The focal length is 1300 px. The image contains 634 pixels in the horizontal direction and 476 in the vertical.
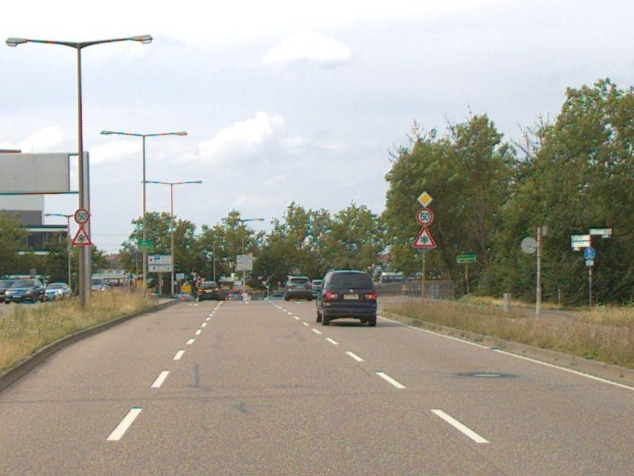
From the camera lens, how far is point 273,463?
1072 centimetres

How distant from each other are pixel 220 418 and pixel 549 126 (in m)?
55.5

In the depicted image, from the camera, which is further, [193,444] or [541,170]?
[541,170]

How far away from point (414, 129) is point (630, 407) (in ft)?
209

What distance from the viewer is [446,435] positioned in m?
12.6

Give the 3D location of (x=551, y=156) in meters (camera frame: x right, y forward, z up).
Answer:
(11.63, 65.30, 3.83)

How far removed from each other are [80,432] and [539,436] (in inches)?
176

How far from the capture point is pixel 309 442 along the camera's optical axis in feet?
39.4

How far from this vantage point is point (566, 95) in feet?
219

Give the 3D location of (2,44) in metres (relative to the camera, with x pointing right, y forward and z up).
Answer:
(-12.07, 49.54, 7.06)

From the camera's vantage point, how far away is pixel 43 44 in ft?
164

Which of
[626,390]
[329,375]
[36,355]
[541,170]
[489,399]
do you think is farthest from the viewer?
[541,170]

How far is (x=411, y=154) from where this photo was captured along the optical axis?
7419 cm

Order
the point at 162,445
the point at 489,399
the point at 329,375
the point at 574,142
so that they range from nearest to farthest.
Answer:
1. the point at 162,445
2. the point at 489,399
3. the point at 329,375
4. the point at 574,142

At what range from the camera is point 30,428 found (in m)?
12.9

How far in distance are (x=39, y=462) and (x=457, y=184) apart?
2571 inches

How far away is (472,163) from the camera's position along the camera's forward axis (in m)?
76.2

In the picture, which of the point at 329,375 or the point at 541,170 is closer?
the point at 329,375

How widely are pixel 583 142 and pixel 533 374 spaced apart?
141 feet

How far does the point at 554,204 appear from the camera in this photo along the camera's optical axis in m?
69.1

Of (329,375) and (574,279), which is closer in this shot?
(329,375)

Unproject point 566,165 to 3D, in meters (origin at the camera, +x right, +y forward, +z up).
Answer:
(12.36, 65.44, 3.42)

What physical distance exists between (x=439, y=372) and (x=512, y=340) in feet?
30.0
